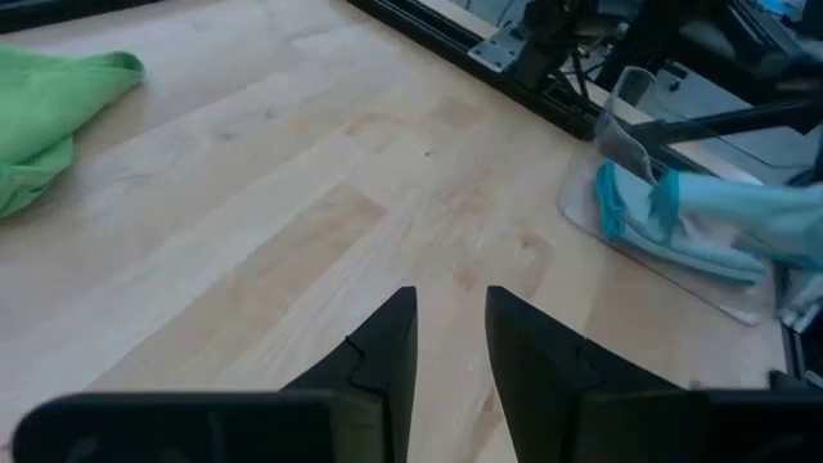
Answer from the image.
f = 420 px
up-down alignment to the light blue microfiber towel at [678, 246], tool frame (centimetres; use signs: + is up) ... -9.7
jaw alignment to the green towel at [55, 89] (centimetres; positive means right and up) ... (-26.6, 5.3)
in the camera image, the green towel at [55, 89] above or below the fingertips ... above
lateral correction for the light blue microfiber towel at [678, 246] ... right
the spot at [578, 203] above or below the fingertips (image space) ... above
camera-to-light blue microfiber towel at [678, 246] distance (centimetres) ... 41.5
